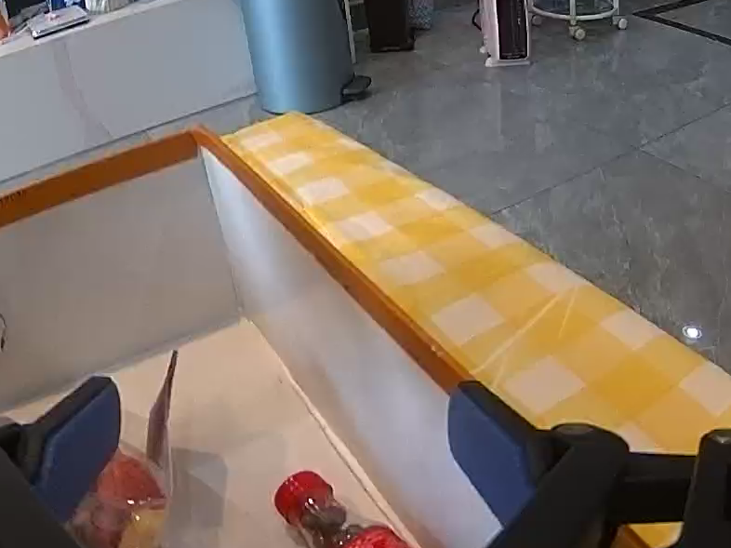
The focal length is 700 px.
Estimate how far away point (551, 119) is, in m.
1.38
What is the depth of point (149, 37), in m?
1.57
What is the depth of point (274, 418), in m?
0.30
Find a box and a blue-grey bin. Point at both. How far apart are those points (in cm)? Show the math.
Box: at (325, 287), depth ≈ 23.4 cm
Blue-grey bin: at (293, 22), depth ≈ 150.1 cm
Difference across the image ≈ 46.7 cm
Depth difference = 150.1 - 23.4 = 126.7 cm
Distance = √(difference across the image² + depth difference²) = √(46.7² + 126.7²) = 135.0 cm
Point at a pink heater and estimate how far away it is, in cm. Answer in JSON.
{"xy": [505, 13], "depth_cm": 158.0}
